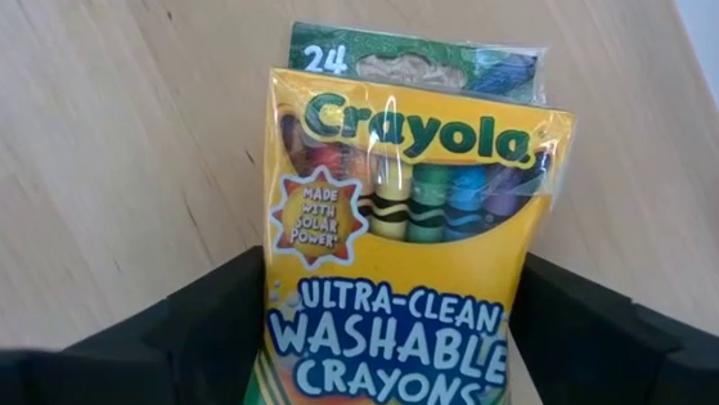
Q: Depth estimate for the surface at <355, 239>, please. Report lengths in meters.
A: 0.087
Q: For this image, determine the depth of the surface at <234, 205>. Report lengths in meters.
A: 0.121
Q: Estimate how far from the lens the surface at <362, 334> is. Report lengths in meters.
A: 0.087
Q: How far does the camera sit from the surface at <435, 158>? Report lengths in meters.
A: 0.087
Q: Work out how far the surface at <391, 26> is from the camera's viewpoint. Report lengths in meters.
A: 0.118
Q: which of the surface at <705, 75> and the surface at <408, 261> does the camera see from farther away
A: surface at <705, 75>
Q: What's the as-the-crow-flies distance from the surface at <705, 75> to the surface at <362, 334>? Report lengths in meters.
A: 0.122
